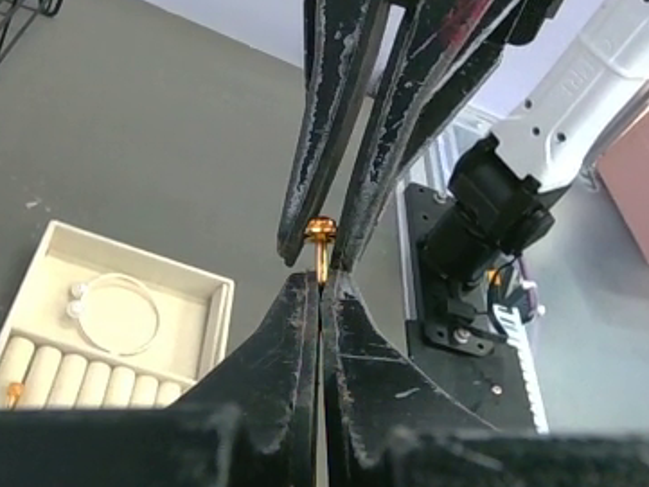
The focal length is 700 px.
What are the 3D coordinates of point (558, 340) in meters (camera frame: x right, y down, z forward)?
(0.223, 0.092, 0.679)

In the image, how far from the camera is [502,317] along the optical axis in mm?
662

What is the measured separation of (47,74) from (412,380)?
0.584 meters

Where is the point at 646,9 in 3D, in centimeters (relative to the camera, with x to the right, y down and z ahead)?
(20.9, -15.2, 44.8)

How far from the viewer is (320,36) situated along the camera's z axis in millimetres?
135

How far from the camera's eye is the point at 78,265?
48.0 cm

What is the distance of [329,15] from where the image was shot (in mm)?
130

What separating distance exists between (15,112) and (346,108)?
489 millimetres

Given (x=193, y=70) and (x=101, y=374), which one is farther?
(x=193, y=70)

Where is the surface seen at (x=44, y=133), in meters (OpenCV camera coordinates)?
(-0.222, -0.087, 0.547)

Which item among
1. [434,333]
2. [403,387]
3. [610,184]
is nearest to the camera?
[403,387]

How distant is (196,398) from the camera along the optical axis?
0.084 meters

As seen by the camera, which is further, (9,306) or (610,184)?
(610,184)

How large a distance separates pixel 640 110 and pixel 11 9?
1.710 feet

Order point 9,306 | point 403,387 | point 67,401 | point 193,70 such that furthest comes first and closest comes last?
point 193,70
point 9,306
point 67,401
point 403,387

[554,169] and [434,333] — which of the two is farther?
[434,333]

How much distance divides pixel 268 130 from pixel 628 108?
0.330 meters

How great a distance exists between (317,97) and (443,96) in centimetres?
4.7

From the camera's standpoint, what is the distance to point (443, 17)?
0.127 meters

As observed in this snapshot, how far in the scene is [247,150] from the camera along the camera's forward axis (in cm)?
65.3

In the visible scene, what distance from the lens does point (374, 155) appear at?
0.137 metres

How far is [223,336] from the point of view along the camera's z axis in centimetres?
46.9

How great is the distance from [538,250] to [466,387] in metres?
0.246
